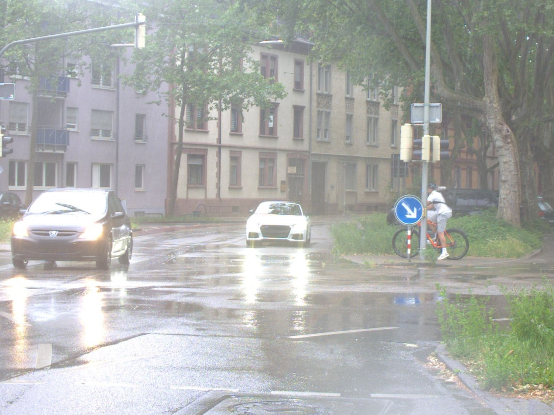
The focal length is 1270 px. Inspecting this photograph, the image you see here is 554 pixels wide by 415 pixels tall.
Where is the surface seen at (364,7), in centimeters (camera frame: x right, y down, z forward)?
(308, -695, 4437)

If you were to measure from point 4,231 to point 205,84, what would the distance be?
3247cm

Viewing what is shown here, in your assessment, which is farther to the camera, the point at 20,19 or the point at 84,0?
the point at 84,0

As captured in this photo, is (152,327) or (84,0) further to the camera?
(84,0)

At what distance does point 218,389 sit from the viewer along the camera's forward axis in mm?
9303

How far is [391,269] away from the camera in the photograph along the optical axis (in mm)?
27711

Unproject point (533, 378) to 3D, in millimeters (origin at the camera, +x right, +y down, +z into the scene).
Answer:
(1923, 1278, 9534)

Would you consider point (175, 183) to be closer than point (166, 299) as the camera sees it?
No

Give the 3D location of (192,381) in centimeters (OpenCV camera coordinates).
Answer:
(-65, 133, 967)

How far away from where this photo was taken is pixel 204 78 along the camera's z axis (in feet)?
209

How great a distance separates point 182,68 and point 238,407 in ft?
187

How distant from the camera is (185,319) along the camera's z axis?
45.1 ft

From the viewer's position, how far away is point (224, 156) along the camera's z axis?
76585 mm

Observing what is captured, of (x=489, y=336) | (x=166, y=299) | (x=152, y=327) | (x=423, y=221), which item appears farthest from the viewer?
(x=423, y=221)

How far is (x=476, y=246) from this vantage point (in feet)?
99.2

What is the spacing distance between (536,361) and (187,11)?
59088 mm

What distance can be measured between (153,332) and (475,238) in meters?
18.6

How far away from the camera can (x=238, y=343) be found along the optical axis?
39.3 feet

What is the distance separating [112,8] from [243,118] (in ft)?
45.5

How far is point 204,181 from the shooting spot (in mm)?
75490

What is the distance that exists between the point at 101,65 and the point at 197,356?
46.3 metres

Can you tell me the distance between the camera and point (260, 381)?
32.1ft

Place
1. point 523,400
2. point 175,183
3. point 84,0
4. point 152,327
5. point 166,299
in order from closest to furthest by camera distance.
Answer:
1. point 523,400
2. point 152,327
3. point 166,299
4. point 84,0
5. point 175,183
